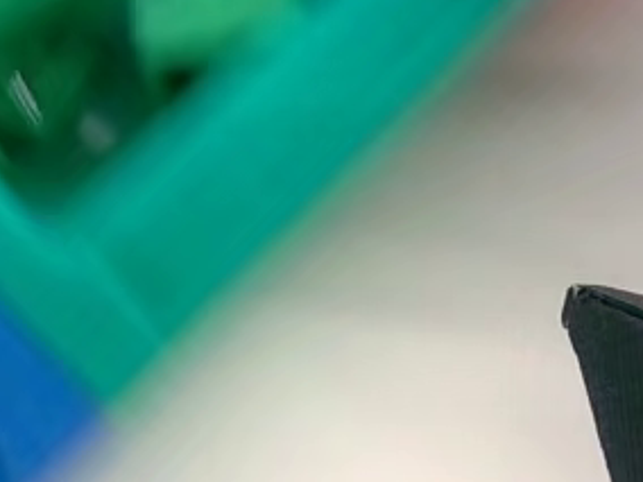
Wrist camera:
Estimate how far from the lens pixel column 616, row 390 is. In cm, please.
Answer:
I'd say 9.7 centimeters.
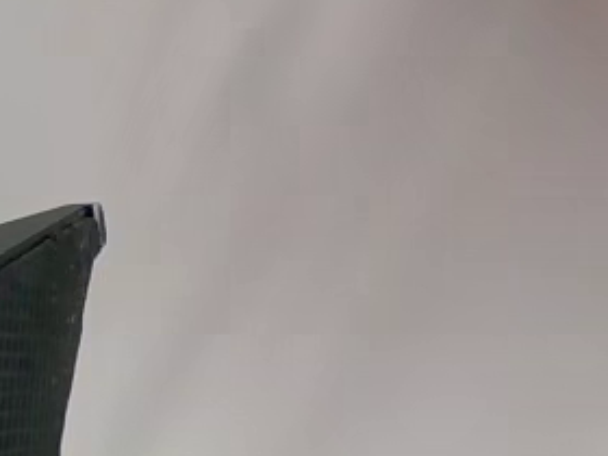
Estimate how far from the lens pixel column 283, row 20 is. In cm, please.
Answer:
I'd say 21.4 centimeters.
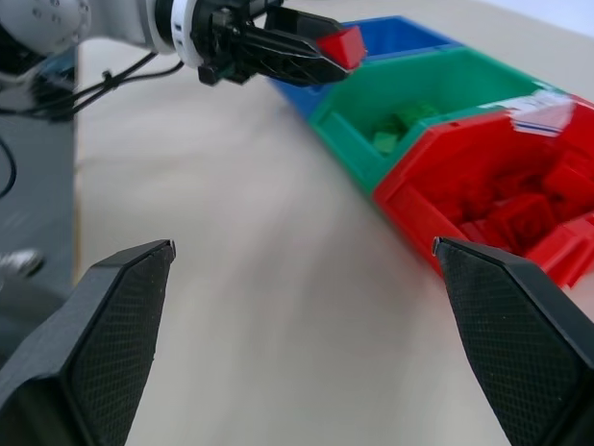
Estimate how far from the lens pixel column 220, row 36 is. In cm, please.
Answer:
I'd say 23.7 centimeters.
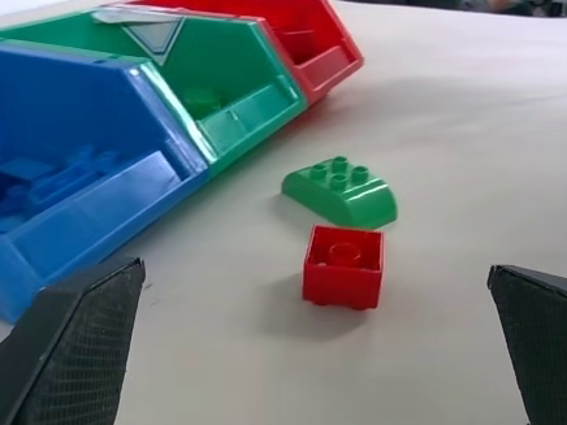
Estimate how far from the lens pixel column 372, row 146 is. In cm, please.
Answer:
I'd say 36.9 centimeters.
